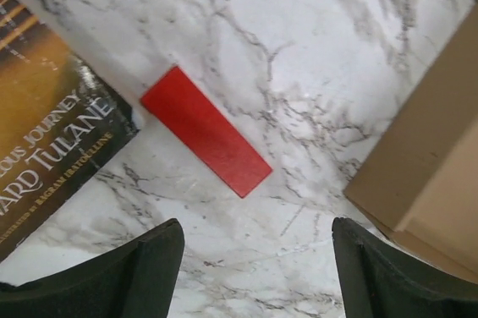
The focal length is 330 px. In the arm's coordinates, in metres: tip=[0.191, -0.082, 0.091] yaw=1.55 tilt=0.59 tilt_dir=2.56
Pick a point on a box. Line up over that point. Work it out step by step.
Box: at (448, 183)
Going straight down, the gripper lands at: (225, 175)
Offset right in the image ≈ 0.204 m
Offset up in the image ≈ -0.038 m
Image right, in the arm's axes = (cos(yaw), sin(yaw)) = (cos(1.55), sin(1.55)) = (0.021, 1.000)
Image up, in the arm's axes = (-sin(yaw), cos(yaw)) = (-1.000, 0.021)
Move = offset right × image right + offset up × image up = 0.204 × (0.021, 1.000) + (-0.038) × (-1.000, 0.021) = (0.042, 0.203) m
Target = tip + move = (0.191, -0.082) + (0.042, 0.203) = (0.233, 0.121) m
Distance to move = √(0.042² + 0.203²) = 0.207 m
Lined up before the move (within 0.02 m)? 0.207 ≥ 0.02, so no
